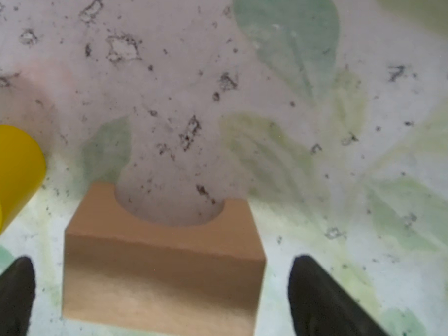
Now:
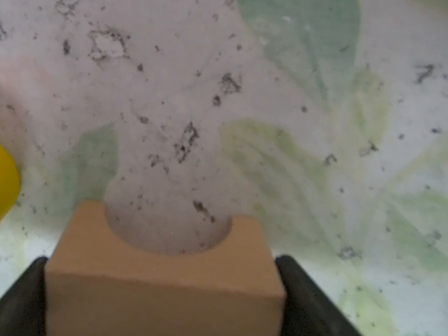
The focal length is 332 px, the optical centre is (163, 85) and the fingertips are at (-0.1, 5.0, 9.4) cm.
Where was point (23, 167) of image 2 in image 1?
[49, 154]
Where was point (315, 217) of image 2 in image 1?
[304, 200]
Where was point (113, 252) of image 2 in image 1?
[122, 222]
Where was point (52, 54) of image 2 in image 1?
[75, 56]
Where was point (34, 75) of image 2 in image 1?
[60, 74]
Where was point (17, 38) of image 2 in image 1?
[46, 43]
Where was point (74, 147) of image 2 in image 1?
[93, 136]
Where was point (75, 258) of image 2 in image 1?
[89, 224]
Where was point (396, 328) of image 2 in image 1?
[379, 303]
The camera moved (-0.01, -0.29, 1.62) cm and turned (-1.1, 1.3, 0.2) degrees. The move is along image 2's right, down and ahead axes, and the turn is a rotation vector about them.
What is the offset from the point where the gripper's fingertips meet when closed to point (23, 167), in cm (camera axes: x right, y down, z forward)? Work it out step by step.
Match in image 1: (49, 154)
Lens distortion: small
Without the rotation = (49, 154) rotated by (1.1, -1.3, -0.2) degrees = (41, 148)
Disparity in y = 148 - 167 = -19 px
Pixels from centre = 148 - 85 = 63 px
Depth = (focal length × move down - pixels from centre × move ahead) / disparity = (332 × (-0.29) - 63 × 1.62) / (-19) = (-96.28 - 102.06) / (-19) = -198.34 / (-19) = 10.4 cm
Right of the camera ≈ -4.4 cm
Down from the camera ≈ 2.4 cm
From the fingertips = (right, down, depth) - fingertips = (-4.4, 2.4, 10.4) - (-0.1, 5.0, 9.4) = (-4.3, -2.6, 1.0) cm
Would closing now pinch that exact spot? no
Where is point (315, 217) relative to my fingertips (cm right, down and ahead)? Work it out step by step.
Match in image 1: (304, 200)
Lens distortion: small
Without the rotation = (304, 200) rotated by (1.1, -1.3, -0.2) degrees = (295, 191)
Disparity in y = 191 - 217 = -26 px
Pixels from centre = 191 - 85 = 106 px
Depth = (focal length × move down - pixels from centre × move ahead) / disparity = (332 × (-0.29) - 106 × 1.62) / (-26) = (-96.28 - 171.72) / (-26) = -268 / (-26) = 10.3 cm
Right of the camera ≈ 4.7 cm
Down from the camera ≈ 3.8 cm
From the fingertips = (right, down, depth) - fingertips = (4.7, 3.8, 10.3) - (-0.1, 5.0, 9.4) = (4.8, -1.2, 0.9) cm
Would closing now pinch that exact spot? maybe
